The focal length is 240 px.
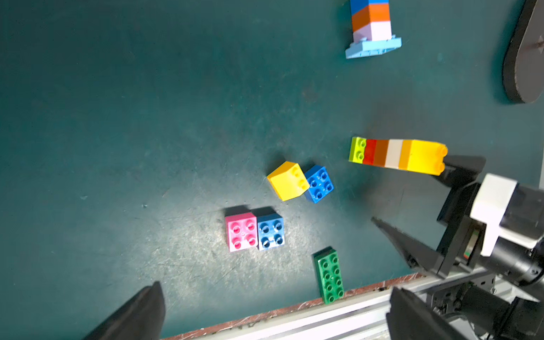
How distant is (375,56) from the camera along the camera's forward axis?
31.8cm

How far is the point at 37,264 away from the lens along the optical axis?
20.8cm

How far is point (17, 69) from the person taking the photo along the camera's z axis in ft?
0.623

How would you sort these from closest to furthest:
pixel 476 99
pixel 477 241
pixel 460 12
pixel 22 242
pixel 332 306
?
pixel 22 242, pixel 477 241, pixel 332 306, pixel 460 12, pixel 476 99

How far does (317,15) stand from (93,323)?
383 millimetres

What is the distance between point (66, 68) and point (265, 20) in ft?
0.619

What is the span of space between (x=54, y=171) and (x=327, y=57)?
0.297 m

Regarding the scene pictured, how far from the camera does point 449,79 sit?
0.380 metres

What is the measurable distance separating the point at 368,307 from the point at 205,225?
0.283m

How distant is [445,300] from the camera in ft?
1.353

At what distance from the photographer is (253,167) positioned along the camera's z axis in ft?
0.889

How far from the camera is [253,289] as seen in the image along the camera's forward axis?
288mm

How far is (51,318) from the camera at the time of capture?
0.711 ft

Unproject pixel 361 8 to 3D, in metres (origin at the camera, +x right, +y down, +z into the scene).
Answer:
(0.106, -0.179, 0.279)

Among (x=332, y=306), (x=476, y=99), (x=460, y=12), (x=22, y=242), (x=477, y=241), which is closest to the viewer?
(x=22, y=242)

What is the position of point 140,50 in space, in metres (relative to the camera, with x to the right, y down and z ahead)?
(-0.120, -0.102, 0.218)

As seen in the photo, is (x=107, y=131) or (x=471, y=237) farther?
(x=471, y=237)

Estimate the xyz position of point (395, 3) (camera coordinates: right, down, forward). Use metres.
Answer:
(0.168, -0.214, 0.320)

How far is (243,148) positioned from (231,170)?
0.085 feet

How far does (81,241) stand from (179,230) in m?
0.082

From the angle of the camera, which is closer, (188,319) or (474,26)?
(188,319)

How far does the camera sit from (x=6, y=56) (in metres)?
0.187

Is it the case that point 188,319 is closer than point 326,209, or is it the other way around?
point 188,319
